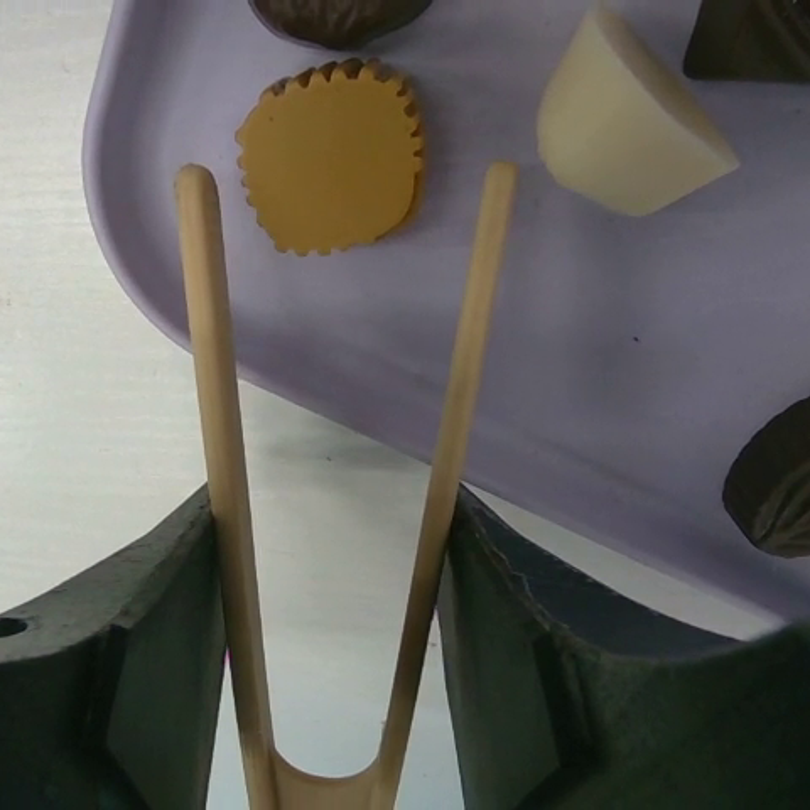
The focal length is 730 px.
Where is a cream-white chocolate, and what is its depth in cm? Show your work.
Position in the image: (635, 151)
Edge pixels: (558, 66), (681, 196)
Size in pixels = √((681 − 558)² + (196 − 66)²) = 179 px
Actual size ≈ 2.5 cm
Distance = focal length × actual size / size in pixels = 730 × 2.5 / 179 = 10.2 cm
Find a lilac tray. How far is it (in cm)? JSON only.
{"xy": [684, 316], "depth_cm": 13.3}
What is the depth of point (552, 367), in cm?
14.2
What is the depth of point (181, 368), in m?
0.154
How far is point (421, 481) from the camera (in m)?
0.161
